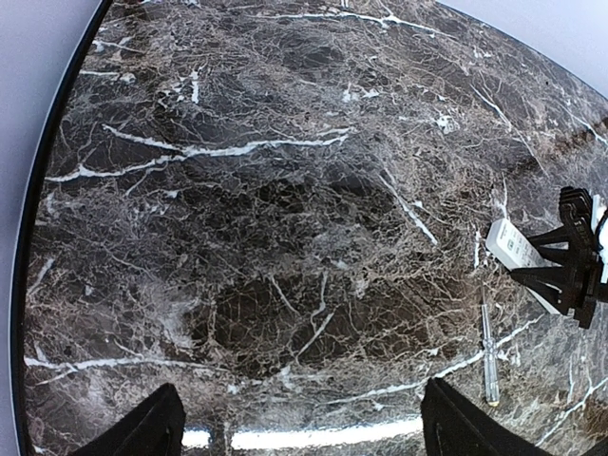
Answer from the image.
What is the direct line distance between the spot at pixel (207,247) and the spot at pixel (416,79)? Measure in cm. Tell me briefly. Roughly 29 centimeters.
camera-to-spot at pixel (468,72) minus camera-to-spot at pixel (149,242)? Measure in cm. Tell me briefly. Roughly 12 centimeters farther from the camera.
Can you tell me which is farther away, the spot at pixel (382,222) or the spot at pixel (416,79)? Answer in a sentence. My answer is the spot at pixel (416,79).
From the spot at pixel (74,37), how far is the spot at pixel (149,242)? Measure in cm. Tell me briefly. 26 centimeters
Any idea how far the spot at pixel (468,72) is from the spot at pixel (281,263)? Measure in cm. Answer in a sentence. I get 35 centimeters.
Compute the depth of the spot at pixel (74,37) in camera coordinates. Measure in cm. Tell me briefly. 26 centimeters, roughly.
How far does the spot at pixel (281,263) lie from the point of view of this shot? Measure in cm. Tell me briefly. 26 centimeters or so.
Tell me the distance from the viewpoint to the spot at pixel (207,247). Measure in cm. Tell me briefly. 25 centimeters, roughly.
